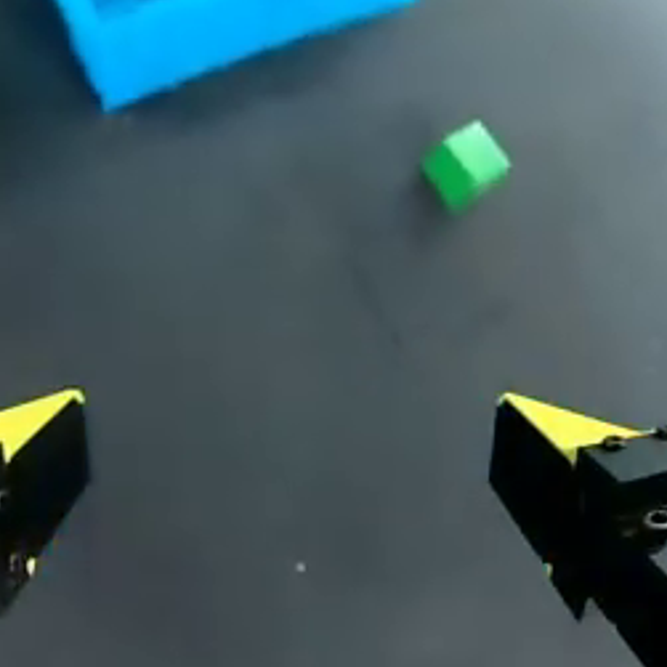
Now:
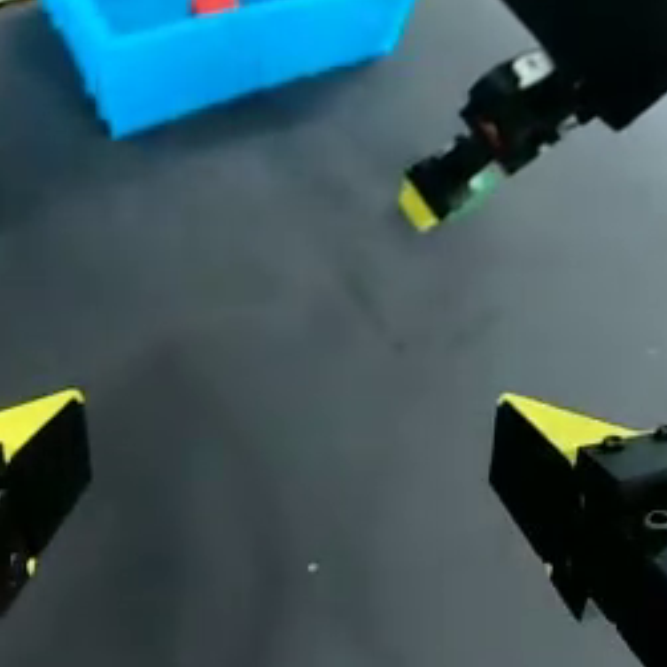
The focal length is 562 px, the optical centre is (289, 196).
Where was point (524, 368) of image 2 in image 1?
[527, 363]
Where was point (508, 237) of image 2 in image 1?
[518, 223]
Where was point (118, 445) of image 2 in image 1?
[118, 443]
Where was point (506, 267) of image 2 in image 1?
[516, 252]
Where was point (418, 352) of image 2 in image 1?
[419, 345]
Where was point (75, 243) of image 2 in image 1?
[71, 230]
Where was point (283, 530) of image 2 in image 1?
[276, 524]
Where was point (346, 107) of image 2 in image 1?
[359, 68]
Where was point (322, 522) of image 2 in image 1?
[314, 516]
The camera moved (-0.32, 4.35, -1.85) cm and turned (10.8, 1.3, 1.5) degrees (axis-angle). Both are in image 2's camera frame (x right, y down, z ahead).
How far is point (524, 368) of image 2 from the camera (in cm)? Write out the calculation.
In image 1: (527, 363)
Lens distortion: too large to triangulate
Depth by eye ≈ 27.2 cm
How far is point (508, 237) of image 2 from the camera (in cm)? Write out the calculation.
In image 1: (518, 223)
Lens distortion: too large to triangulate
Depth by eye ≈ 32.5 cm
